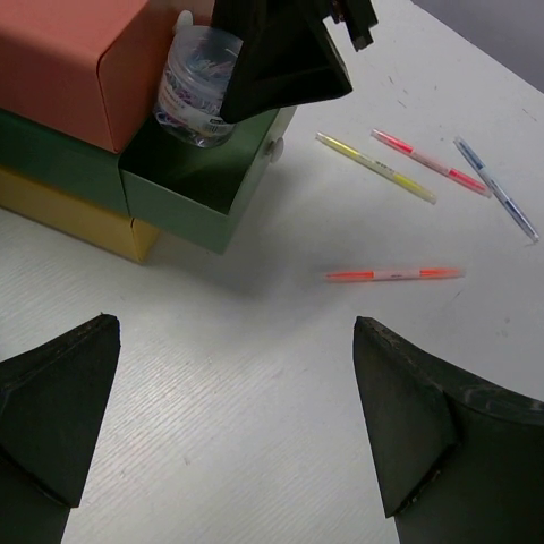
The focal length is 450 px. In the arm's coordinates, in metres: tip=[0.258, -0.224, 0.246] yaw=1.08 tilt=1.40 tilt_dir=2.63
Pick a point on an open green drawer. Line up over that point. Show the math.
Open green drawer: pixel (196, 193)
Where the gripper would land: (206, 440)
Gap right in the image ~ -0.019 m
Gap up in the image ~ 0.134 m
Image right, in the arm's axes = (cos(yaw), sin(yaw)) = (cos(1.08), sin(1.08)) = (0.471, 0.882)
Image up, in the arm's axes = (-sin(yaw), cos(yaw)) = (-0.882, 0.471)
Move = gap right * image right + gap up * image up = -0.019 * (0.471, 0.882) + 0.134 * (-0.882, 0.471) = (-0.127, 0.046) m
New position = tip + move = (0.258, -0.224) + (-0.127, 0.046) = (0.131, -0.178) m
Distance to move = sqrt((-0.127)**2 + 0.046**2) = 0.135 m
Already lined up (within 0.02 m)? 0.135 >= 0.02, so no
